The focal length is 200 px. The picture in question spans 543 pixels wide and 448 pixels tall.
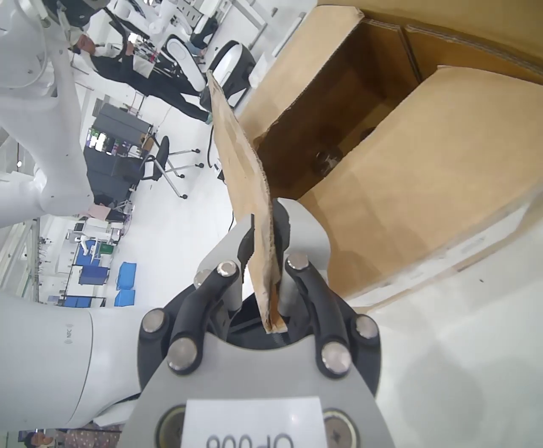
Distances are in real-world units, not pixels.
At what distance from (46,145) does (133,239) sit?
4158 millimetres

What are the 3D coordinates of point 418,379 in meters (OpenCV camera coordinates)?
(0.170, 0.178, 0.200)

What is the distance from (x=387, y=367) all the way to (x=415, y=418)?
0.178 ft

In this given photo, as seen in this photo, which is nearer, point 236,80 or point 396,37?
point 396,37

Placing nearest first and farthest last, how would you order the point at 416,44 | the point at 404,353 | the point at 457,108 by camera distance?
the point at 457,108
the point at 416,44
the point at 404,353

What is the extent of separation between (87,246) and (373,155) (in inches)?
235.94

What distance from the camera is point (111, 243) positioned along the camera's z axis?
463.3cm

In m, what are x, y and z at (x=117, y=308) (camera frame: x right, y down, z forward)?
(-0.320, 0.204, 0.432)

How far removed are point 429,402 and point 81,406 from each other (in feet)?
1.689

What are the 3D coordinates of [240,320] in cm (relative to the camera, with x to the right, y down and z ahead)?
(-9.4, 42.2, 81.2)

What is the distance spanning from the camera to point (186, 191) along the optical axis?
2584mm

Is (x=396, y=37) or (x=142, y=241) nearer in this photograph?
(x=396, y=37)

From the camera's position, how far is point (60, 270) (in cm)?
446.4

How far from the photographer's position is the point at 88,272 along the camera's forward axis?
4279 mm

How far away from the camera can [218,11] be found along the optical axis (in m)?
3.171

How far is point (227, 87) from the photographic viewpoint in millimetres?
1828

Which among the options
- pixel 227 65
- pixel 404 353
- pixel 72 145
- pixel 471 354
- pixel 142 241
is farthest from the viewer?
pixel 142 241

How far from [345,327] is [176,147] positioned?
12.547 ft

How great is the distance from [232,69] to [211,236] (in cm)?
150.4

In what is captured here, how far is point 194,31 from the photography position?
11.353ft

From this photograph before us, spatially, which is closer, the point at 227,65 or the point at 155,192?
the point at 227,65

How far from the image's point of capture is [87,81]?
4882mm

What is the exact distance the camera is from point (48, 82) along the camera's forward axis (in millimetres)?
246
